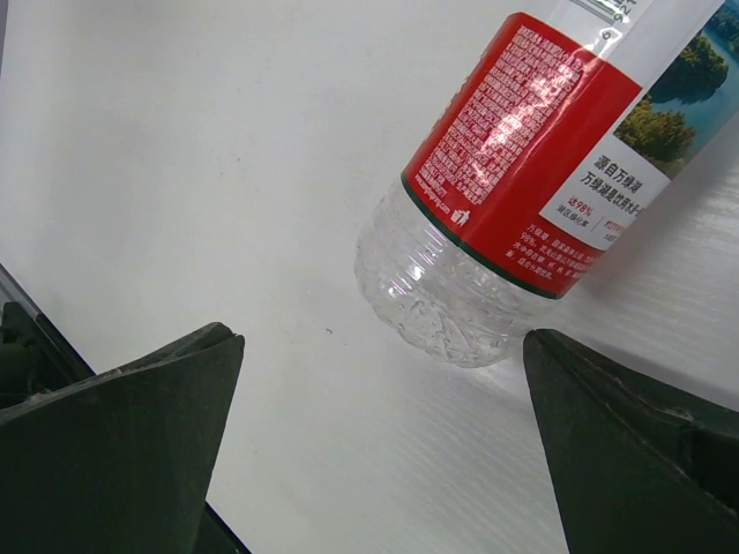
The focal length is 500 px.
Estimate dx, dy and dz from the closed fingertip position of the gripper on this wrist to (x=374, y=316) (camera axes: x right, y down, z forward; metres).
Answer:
(-0.001, 0.000, 0.076)

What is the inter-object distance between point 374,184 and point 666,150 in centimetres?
13.4

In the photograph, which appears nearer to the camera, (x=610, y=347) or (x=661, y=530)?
(x=661, y=530)

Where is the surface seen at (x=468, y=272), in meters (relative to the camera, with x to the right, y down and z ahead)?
(0.026, -0.001, 0.127)

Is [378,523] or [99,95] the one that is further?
[99,95]

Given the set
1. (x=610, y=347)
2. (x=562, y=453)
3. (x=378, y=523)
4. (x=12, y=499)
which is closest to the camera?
(x=12, y=499)

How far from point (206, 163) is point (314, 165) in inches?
3.78

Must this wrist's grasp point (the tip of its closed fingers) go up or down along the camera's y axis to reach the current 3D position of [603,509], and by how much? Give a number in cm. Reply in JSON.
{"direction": "down", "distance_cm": 2.8}

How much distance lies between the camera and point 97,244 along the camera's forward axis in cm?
41.0

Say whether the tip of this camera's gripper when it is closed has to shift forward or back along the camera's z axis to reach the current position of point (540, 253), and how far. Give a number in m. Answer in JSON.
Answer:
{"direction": "back", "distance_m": 0.029}

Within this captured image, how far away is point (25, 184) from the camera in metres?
0.519

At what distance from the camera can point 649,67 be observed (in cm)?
10.1

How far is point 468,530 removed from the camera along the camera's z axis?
19.6 centimetres

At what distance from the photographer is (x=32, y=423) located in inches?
2.92

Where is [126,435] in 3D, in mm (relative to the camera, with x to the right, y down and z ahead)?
(-43, 28, 89)

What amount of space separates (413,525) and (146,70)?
0.344m

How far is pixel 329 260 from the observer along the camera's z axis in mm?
244

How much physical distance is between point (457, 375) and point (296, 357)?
0.310 feet

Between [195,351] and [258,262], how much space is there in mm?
162

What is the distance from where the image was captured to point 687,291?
0.147m

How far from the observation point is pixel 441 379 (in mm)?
203

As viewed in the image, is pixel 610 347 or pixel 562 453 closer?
pixel 562 453

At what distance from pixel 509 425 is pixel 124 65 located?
1.240 ft

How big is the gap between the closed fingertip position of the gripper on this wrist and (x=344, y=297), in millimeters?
89

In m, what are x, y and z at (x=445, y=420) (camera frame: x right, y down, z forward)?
(0.031, 0.059, 0.202)

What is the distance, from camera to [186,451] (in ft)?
0.373

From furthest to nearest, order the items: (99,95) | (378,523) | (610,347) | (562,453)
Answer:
(99,95) → (378,523) → (610,347) → (562,453)
